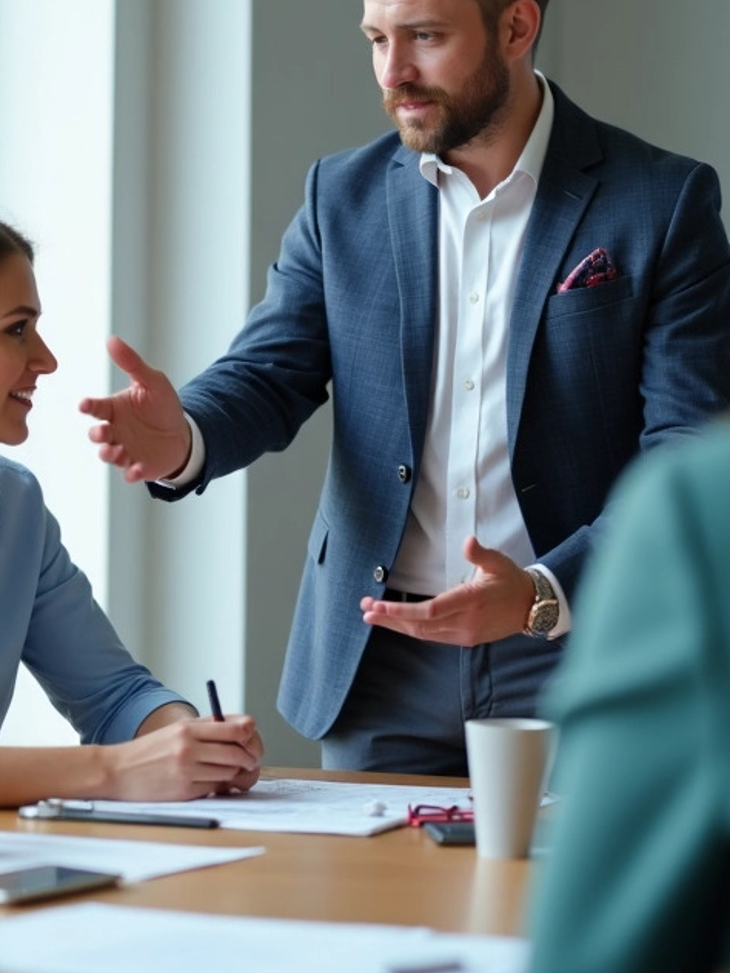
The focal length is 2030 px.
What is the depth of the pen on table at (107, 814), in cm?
211.3
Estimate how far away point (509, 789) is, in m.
1.849
